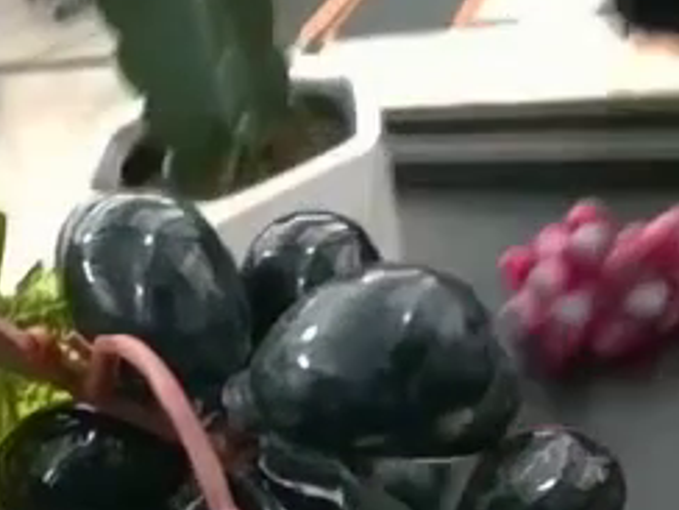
* **the point at (385, 215) depth estimate (centimetres):** 40.6
* **the point at (288, 503) depth from viewpoint (centimetres):** 8.7
* **depth of the point at (580, 458) (centimetres):** 11.5
* **distance camera to the point at (254, 45) (centimetres):** 36.2
* **farther from lens, the point at (54, 146) or the point at (613, 288):** point at (54, 146)
* **the point at (638, 280) distance to camera (centimetres):** 41.3
